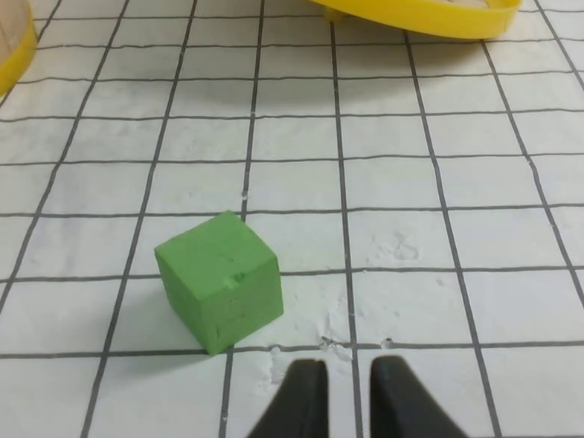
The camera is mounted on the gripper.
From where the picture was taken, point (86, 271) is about 11.6 in away.
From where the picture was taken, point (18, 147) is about 14.2 in away.
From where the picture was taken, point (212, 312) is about 9.5 in away.
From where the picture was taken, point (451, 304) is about 10.7 in away.
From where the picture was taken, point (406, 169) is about 13.3 in away.
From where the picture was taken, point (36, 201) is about 12.9 in away.
